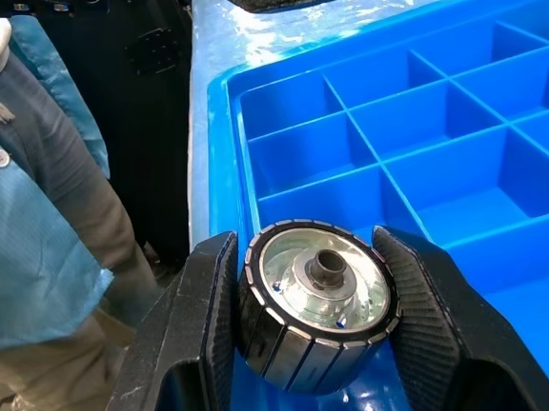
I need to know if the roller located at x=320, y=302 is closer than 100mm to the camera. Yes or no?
yes
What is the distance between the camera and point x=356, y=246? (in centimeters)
9cm
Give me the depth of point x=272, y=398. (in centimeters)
9cm
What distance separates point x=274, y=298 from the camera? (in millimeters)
75mm
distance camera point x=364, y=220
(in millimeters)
170mm
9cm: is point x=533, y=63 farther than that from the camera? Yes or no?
yes
